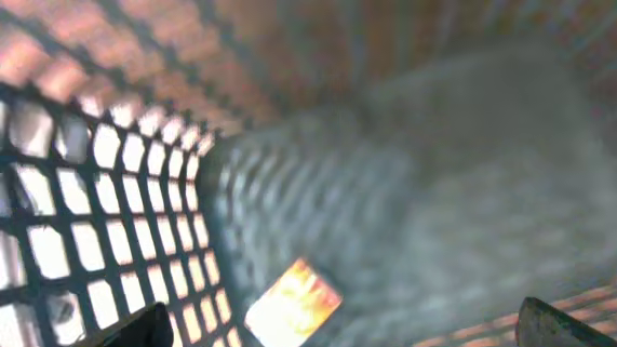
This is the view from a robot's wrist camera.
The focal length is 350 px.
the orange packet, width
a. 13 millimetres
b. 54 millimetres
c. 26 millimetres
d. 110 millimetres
b.
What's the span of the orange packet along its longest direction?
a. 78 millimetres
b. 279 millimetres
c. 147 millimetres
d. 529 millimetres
a.
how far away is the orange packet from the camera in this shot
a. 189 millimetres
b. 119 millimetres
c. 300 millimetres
c.
